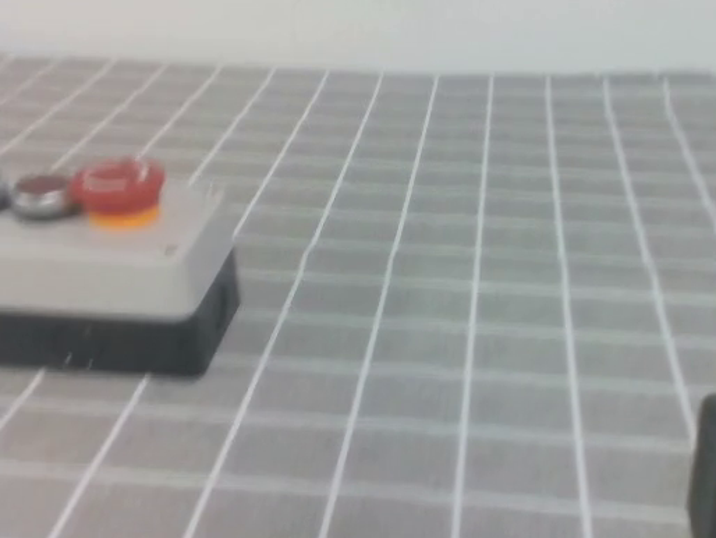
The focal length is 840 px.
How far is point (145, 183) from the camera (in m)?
0.35
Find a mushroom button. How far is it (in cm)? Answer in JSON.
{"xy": [120, 187], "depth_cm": 34.4}
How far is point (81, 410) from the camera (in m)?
0.36
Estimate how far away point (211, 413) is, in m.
0.36
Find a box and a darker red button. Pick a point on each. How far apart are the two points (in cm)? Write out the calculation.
Box: pixel (119, 266), depth ≈ 33.7 cm
Darker red button: pixel (42, 197), depth ≈ 34.7 cm
Offset across the image ≈ 4.5 cm
Depth offset = 34.7 − 33.7 = 1.0 cm
Distance = √(offset across the image² + depth offset²) = √(4.5² + 1.0²) = 4.6 cm
